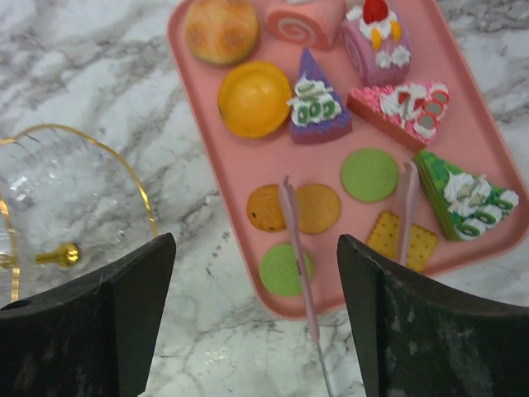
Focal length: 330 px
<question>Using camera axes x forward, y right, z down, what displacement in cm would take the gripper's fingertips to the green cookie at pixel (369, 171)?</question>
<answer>(11.3, 8.9, -4.3)</answer>
